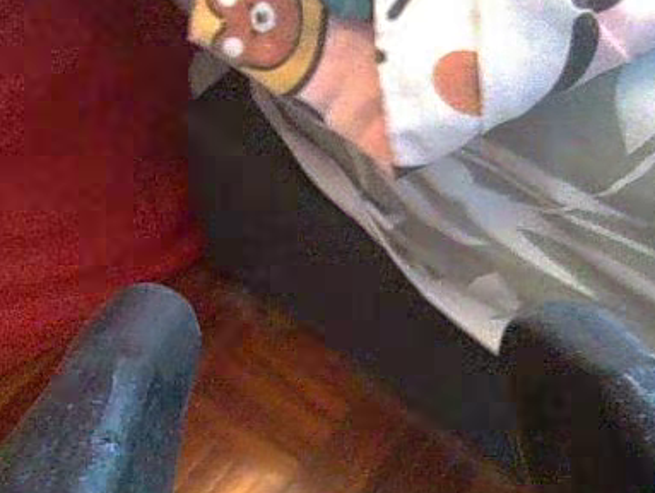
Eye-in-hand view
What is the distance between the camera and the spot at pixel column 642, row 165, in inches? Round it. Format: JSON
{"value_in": 12}
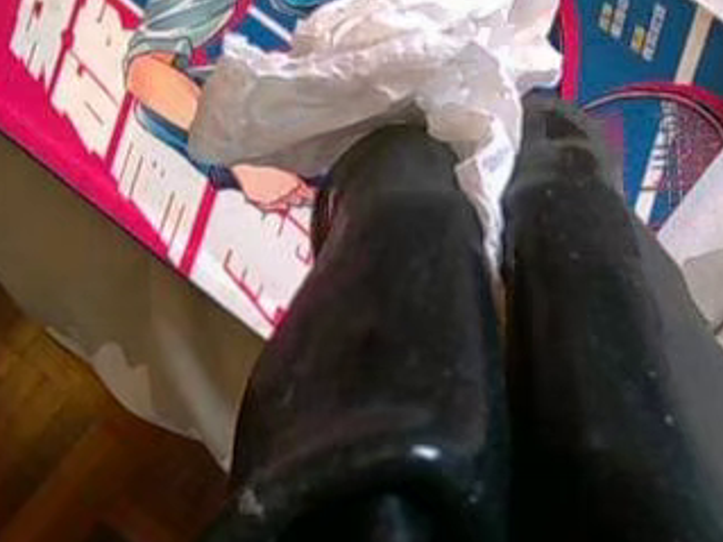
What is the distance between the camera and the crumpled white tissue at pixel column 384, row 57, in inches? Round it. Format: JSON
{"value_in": 3}
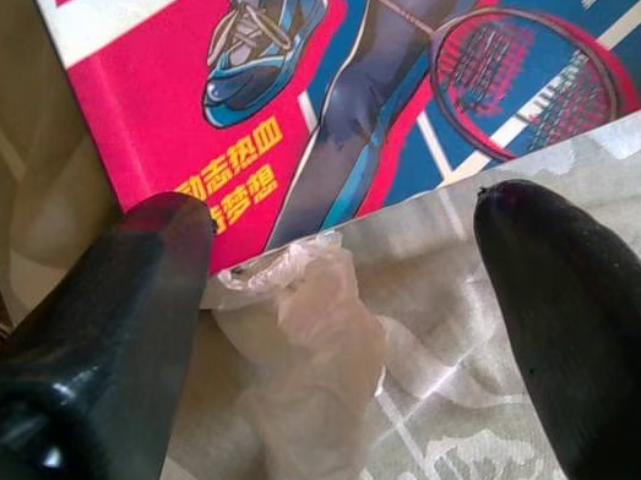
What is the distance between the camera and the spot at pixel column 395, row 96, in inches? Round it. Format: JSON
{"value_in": 5}
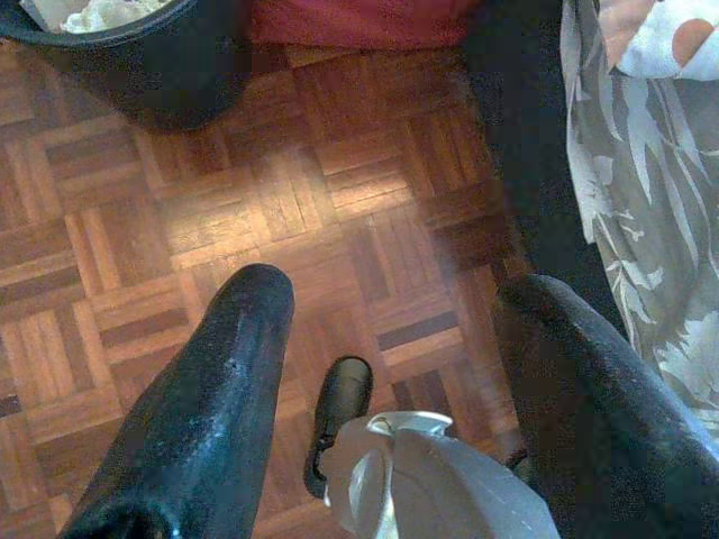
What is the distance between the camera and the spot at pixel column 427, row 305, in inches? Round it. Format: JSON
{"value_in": 26}
